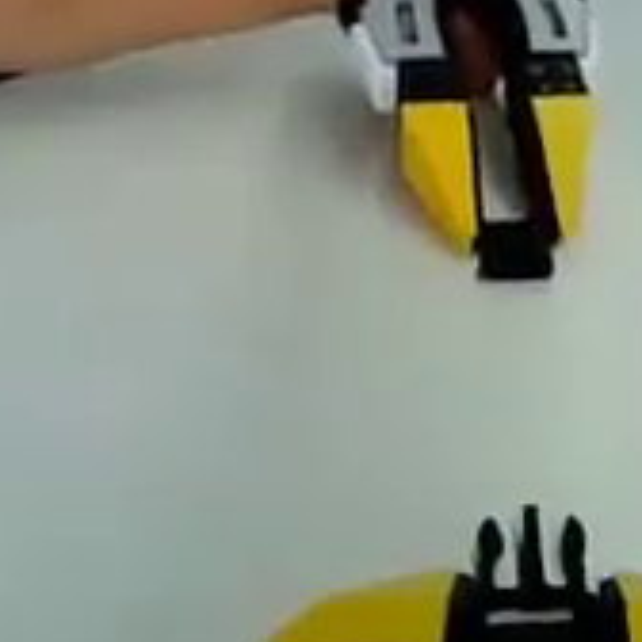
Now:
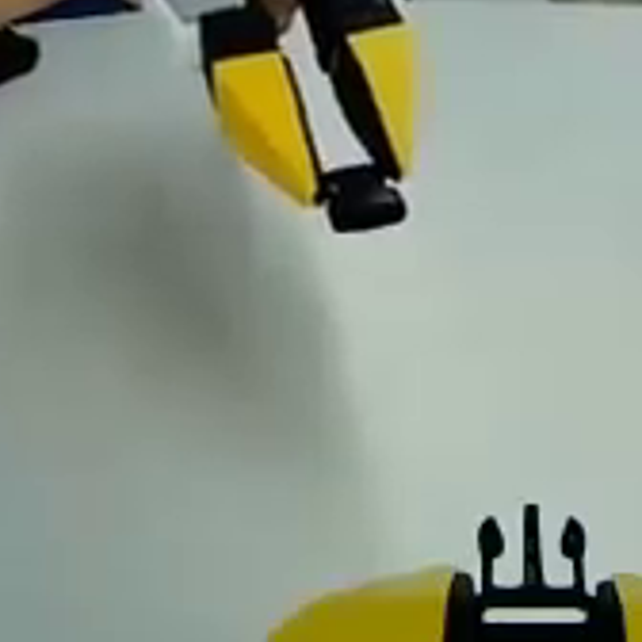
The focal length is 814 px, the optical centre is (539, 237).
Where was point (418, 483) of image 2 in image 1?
[166, 384]
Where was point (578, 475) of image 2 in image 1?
[346, 395]
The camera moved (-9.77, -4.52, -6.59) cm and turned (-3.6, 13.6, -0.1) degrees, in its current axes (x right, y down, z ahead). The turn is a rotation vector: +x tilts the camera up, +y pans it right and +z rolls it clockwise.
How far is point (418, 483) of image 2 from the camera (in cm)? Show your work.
Match in image 1: (166, 384)
Lens distortion: too large to triangulate
Estimated depth ≈ 22.4 cm
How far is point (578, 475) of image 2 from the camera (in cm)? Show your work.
Match in image 1: (346, 395)
Lens distortion: too large to triangulate
Estimated depth ≈ 23.4 cm
